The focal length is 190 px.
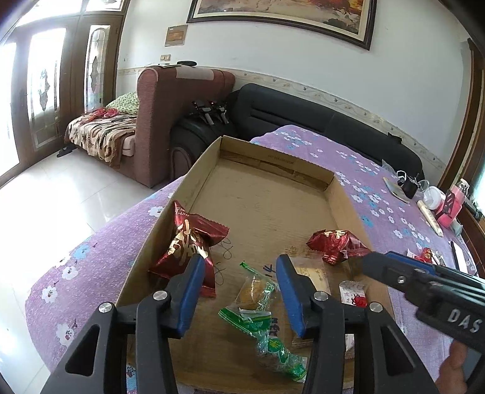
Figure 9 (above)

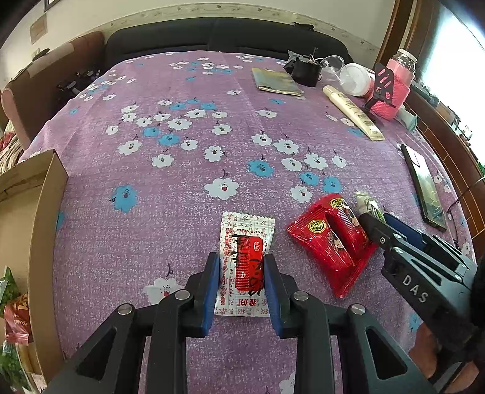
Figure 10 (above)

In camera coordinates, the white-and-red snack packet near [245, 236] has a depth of 12.7 centimetres.
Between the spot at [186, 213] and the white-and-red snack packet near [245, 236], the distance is 5.0 centimetres.
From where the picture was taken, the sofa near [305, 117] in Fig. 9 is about 139.1 centimetres away.
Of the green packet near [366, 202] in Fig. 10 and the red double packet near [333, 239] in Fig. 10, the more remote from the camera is the green packet.
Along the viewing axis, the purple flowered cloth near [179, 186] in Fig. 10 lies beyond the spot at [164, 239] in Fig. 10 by 2.7 centimetres.
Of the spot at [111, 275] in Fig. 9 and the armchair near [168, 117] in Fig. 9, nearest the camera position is the spot at [111, 275] in Fig. 9.
